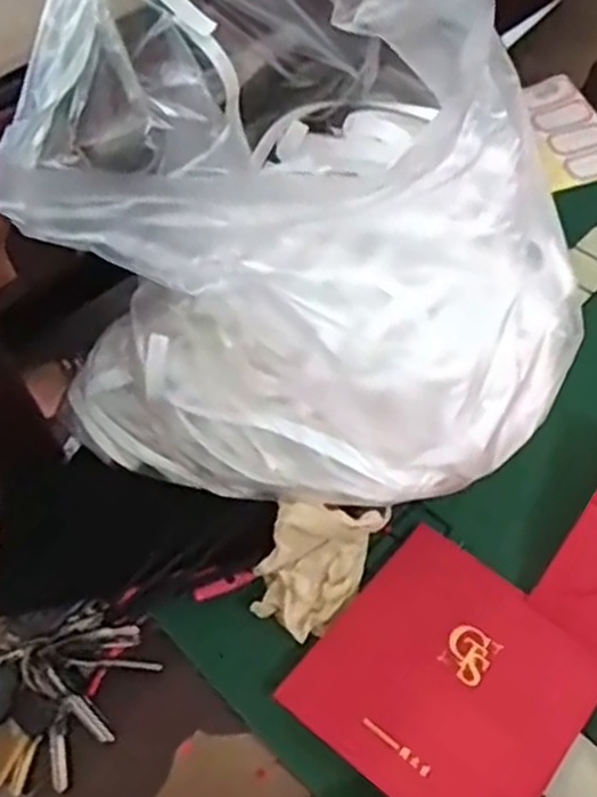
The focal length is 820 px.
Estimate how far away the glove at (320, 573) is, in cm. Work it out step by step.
Edges: (360, 510), (300, 644)
Physical size ≈ 8.6 cm
Apparent size = √((360 - 300)² + (644 - 510)²) = 147 px
Distance = focal length · physical size / apparent size = 820 · 8.6 / 147 = 48.0 cm
